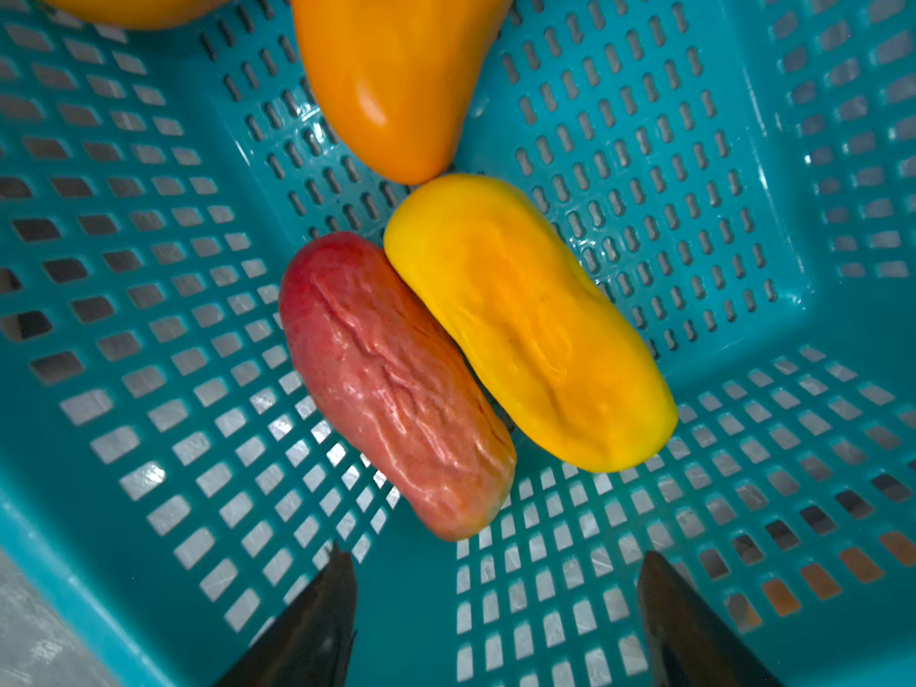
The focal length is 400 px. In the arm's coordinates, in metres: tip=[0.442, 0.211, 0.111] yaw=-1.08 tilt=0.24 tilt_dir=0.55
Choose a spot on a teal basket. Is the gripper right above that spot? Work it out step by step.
Teal basket: at (800, 173)
Going straight down, the gripper lands at: (502, 454)
Offset right in the image ≈ 0.112 m
Offset up in the image ≈ 0.097 m
Image right, in the arm's axes = (cos(yaw), sin(yaw)) = (cos(-1.08), sin(-1.08)) = (0.471, -0.882)
Image up, in the arm's axes = (-sin(yaw), cos(yaw)) = (0.882, 0.471)
Move = offset right × image right + offset up × image up = 0.112 × (0.471, -0.882) + 0.097 × (0.882, 0.471) = (0.138, -0.053) m
Target = tip + move = (0.442, 0.211) + (0.138, -0.053) = (0.580, 0.158) m
Length of the move = √(0.138² + (-0.053)²) = 0.148 m
Lined up (within 0.02 m)? 0.148 ≥ 0.02, so no
